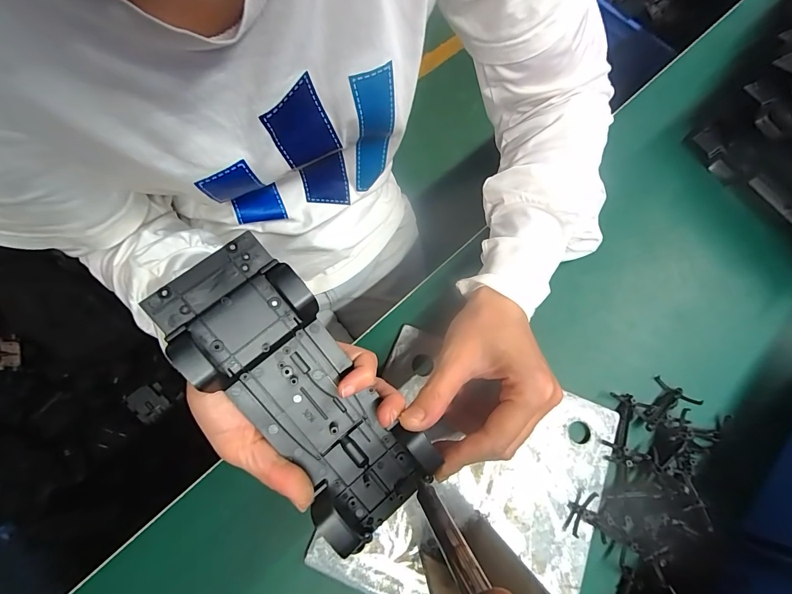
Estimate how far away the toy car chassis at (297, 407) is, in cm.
22.0
